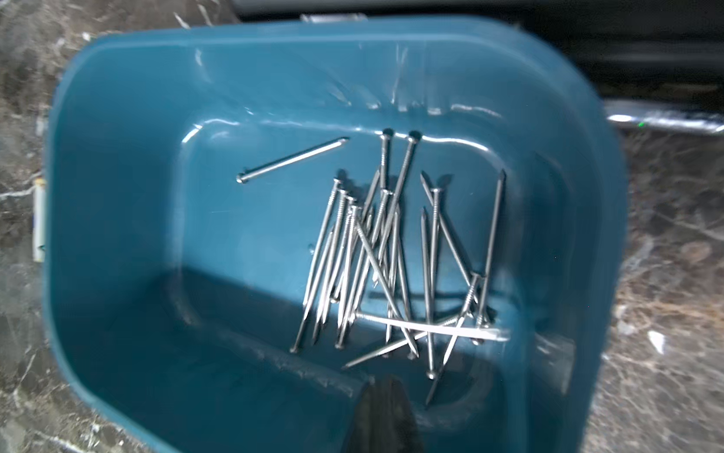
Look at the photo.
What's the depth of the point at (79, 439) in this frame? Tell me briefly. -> Close to 28.7cm.
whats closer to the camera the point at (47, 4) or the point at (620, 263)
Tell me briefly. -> Going with the point at (620, 263).
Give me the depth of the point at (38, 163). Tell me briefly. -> Around 29.0cm.
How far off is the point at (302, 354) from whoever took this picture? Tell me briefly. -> 18.0cm, roughly.
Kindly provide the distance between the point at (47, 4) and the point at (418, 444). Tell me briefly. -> approx 41.6cm
